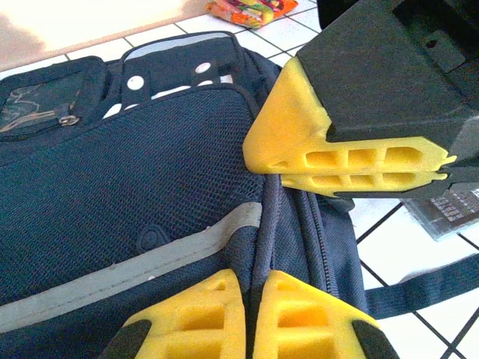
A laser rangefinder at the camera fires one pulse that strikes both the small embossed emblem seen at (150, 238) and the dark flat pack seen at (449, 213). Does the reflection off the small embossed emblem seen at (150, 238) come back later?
No

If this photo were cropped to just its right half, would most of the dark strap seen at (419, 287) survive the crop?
Yes

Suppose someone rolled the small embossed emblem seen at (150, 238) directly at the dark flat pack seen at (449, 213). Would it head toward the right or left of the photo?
Right

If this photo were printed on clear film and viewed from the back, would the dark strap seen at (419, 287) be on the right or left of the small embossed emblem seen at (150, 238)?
Left

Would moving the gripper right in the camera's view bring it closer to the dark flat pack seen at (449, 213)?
Yes

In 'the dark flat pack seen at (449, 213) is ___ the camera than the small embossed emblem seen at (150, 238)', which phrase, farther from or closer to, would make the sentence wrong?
Closer to

